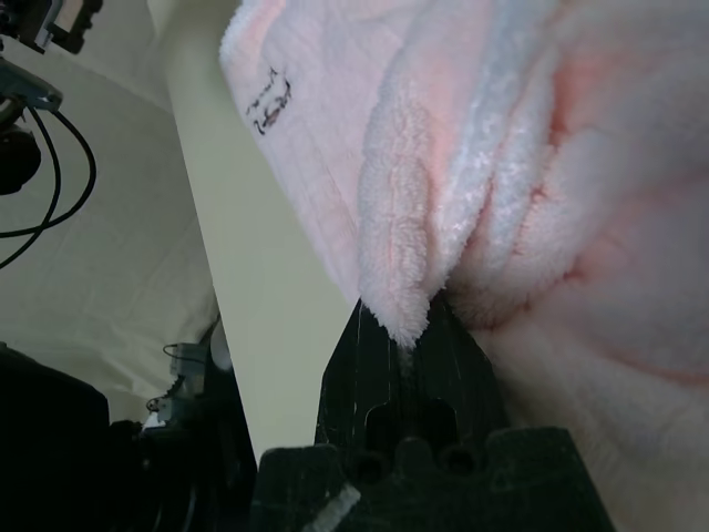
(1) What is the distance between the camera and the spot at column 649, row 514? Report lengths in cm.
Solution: Roughly 9.4 cm.
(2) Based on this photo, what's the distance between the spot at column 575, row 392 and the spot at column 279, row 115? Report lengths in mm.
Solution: Estimated: 177 mm.
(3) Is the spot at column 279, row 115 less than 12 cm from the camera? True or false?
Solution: false
